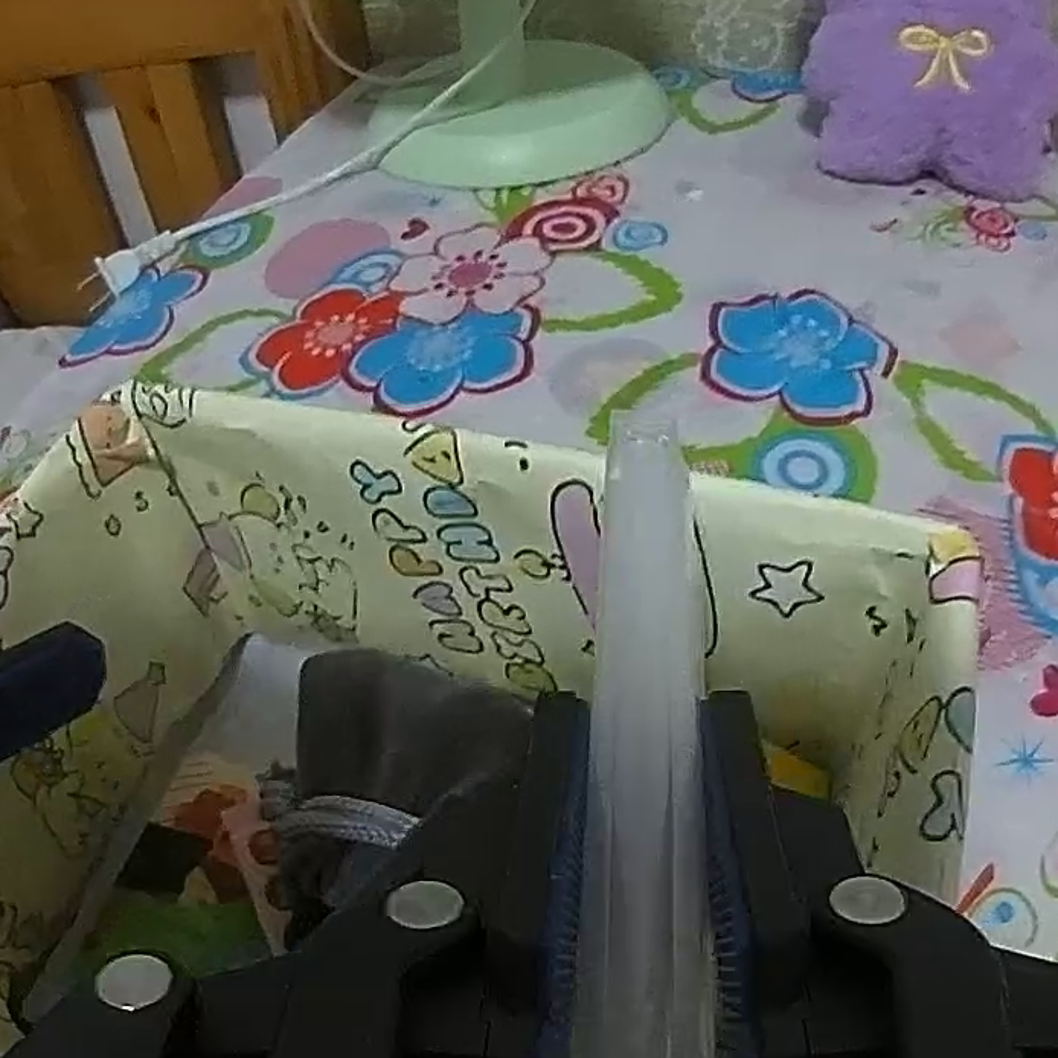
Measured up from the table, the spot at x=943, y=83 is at 5.9cm.
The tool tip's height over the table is 10.5cm.
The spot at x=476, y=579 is 6.4cm above the table.
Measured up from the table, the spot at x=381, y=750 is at 7.6cm.
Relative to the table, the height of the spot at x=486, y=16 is 7.2cm.
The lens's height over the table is 22.4cm.
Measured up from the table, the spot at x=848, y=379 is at 0.0cm.
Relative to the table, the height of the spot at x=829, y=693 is 5.1cm.
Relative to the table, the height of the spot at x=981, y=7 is 9.5cm.
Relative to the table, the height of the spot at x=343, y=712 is 7.6cm.
